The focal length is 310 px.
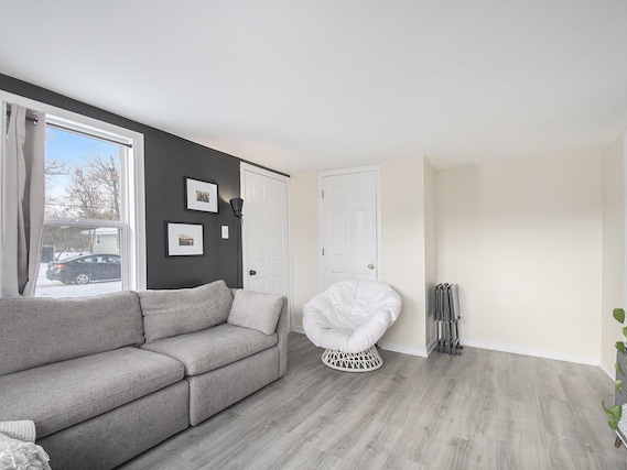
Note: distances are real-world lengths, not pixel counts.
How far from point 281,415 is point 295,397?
284 millimetres

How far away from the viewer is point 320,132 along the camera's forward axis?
285cm

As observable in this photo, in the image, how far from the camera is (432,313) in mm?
3857

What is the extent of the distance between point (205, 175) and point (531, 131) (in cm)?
313

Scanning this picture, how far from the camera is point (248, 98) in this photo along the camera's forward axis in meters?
2.21

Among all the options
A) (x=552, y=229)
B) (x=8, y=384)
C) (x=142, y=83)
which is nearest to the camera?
(x=8, y=384)

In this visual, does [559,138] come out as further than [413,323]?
No

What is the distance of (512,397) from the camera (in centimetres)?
256

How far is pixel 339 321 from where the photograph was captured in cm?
351

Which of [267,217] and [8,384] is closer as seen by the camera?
[8,384]

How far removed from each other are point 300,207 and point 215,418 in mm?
2871

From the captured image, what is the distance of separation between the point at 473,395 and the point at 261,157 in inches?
125

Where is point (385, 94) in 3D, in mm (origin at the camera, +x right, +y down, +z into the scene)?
(487, -960, 2130)

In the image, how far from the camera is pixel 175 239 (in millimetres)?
2951

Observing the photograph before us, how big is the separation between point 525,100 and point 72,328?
3.39 meters

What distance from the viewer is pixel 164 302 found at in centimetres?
255

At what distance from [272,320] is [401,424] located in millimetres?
1272

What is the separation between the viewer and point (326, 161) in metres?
3.84

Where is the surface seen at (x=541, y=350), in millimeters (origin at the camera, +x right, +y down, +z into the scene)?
(2586, 1311, 3537)

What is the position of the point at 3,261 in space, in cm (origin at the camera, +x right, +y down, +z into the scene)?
(-189, 16, 193)

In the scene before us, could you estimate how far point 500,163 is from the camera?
3771 millimetres

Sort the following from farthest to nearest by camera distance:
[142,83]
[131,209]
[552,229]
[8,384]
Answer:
[552,229]
[131,209]
[142,83]
[8,384]

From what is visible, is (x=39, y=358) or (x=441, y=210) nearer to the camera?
(x=39, y=358)
